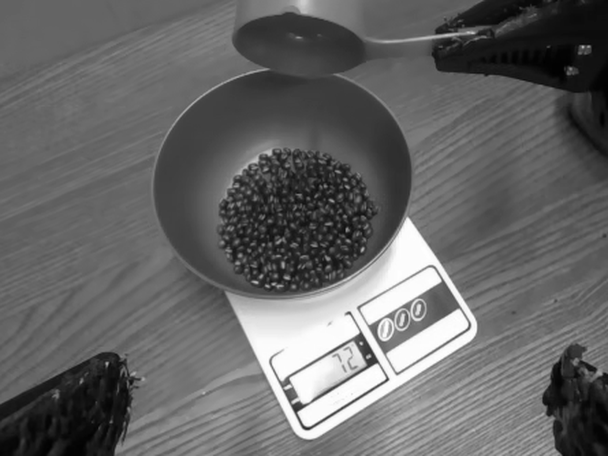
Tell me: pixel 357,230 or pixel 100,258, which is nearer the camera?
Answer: Pixel 357,230
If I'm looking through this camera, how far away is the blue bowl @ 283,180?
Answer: About 34.6 centimeters
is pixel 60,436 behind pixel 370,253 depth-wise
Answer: No
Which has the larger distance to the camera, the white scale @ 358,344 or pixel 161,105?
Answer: Pixel 161,105
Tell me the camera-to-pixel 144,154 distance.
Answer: About 42.3 centimeters
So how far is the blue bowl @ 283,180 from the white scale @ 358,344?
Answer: About 13.5 centimeters
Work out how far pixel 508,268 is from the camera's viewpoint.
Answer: About 34.7 centimeters
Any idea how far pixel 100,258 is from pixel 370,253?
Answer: About 22.8 centimeters
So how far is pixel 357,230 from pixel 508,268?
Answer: About 13.3 centimeters
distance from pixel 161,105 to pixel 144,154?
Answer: About 5.7 centimeters
